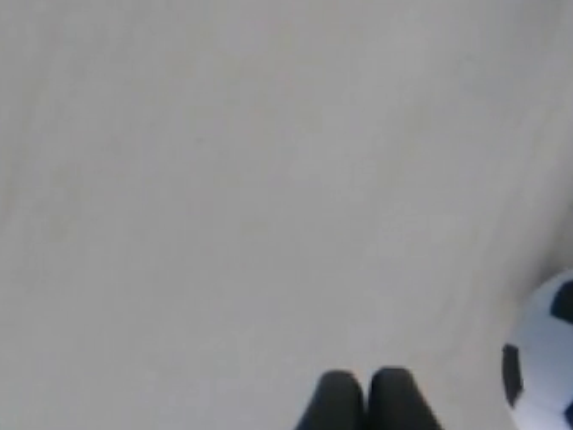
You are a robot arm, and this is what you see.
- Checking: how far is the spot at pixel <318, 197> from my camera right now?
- 0.144 m.
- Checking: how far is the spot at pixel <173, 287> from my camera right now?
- 0.146 m.
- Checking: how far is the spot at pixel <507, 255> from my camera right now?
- 0.151 m.
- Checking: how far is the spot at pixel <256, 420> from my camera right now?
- 0.155 m.
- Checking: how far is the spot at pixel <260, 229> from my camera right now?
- 0.145 m.
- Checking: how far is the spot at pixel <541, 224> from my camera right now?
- 0.150 m.
